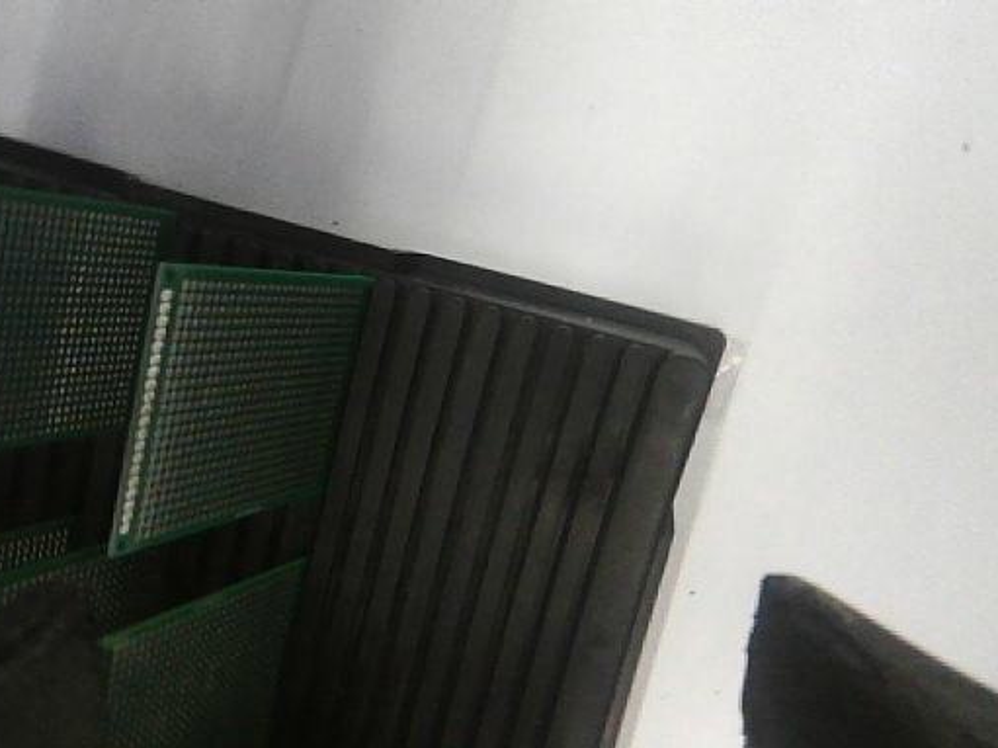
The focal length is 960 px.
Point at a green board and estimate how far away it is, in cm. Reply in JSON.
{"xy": [247, 356], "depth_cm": 21.3}
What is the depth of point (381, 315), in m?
0.248
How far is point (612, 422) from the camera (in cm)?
24.3
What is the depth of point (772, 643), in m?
0.098
